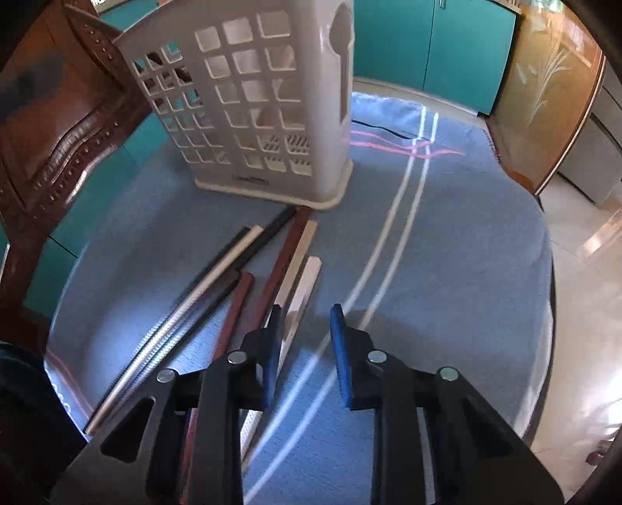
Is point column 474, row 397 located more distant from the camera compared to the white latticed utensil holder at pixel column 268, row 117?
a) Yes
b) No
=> b
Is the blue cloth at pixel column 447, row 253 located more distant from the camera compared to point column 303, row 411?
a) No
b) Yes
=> b
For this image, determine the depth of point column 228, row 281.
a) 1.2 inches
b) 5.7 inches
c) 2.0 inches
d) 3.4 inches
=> b
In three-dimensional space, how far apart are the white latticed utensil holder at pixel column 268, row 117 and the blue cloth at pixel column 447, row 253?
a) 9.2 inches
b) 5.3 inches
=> b
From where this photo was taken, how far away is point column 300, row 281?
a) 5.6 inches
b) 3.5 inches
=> a
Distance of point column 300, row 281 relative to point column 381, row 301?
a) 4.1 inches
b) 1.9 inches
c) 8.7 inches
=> b
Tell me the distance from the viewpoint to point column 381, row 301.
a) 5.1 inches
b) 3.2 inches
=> a
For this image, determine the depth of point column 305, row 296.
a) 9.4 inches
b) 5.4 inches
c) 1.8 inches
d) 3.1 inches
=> b
